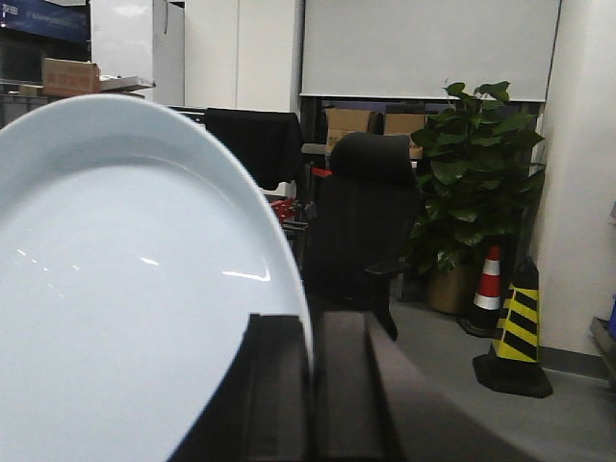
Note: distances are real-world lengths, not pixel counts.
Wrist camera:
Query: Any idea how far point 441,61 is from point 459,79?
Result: Best guess: 0.16 meters.
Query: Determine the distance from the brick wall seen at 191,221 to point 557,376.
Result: I don't see the brick wall anywhere in the frame.
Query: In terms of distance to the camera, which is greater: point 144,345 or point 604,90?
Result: Point 604,90 is deeper.
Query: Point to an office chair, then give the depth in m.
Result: 361,230, 1.81 meters
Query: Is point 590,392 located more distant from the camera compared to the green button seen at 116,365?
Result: I can't tell, because I don't see any green button.
